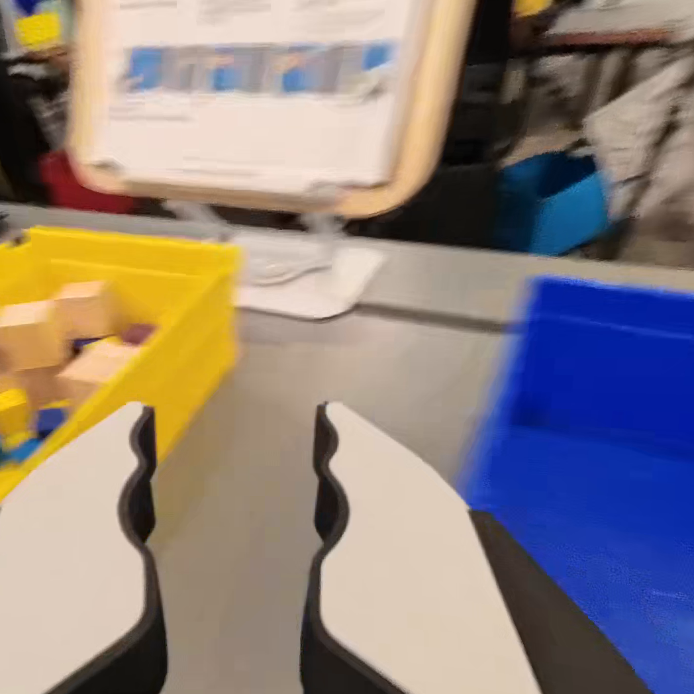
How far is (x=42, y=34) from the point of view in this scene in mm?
2837

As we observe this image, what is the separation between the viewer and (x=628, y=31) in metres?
2.02

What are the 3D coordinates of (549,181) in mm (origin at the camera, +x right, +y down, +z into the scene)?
(724, -581, 2452)

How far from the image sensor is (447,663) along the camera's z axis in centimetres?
6.5

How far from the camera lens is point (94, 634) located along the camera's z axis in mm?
58

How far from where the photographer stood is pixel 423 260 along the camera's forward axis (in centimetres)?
66.4

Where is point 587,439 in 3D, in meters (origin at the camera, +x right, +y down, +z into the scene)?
(0.159, 0.073, 0.408)

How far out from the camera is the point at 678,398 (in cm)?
39.5

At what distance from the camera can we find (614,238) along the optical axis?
5.647 feet

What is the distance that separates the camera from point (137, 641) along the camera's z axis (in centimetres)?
5.9

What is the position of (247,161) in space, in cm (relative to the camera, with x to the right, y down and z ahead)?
(-9.3, -14.7, 48.1)

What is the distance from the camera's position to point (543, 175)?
96.54 inches
